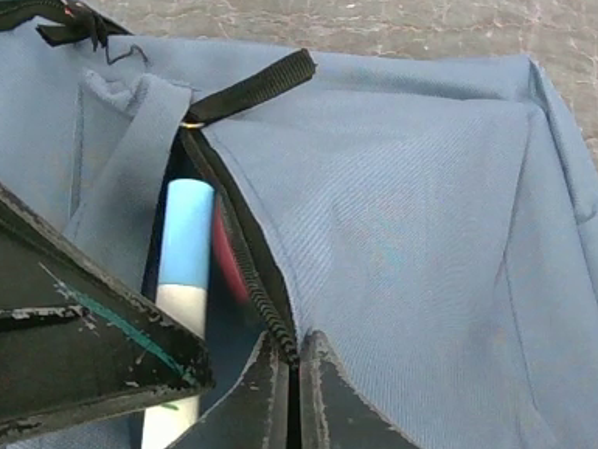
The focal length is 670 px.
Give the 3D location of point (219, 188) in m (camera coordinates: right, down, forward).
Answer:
(-0.022, -0.010, 0.191)

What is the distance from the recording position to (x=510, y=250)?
28.6cm

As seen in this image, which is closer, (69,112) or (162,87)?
(162,87)

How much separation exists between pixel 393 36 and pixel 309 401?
0.34 meters

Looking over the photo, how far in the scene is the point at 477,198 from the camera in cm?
28.2

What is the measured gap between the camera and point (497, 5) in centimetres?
40.9

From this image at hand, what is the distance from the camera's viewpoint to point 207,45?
27.9cm

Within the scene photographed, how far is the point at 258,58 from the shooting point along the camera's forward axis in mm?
281

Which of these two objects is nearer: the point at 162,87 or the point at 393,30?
the point at 162,87

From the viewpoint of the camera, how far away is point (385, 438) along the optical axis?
8.5cm

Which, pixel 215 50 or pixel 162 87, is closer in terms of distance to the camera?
pixel 162 87

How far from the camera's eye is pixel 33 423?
127 mm

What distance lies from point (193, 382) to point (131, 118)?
105 mm

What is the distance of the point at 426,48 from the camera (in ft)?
1.31

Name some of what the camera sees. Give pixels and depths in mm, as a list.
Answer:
- marker (182, 258): 172 mm

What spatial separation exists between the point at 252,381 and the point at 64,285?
0.06m

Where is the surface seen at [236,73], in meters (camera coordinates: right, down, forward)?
(-0.025, -0.060, 0.275)

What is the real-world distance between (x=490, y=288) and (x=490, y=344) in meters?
0.02
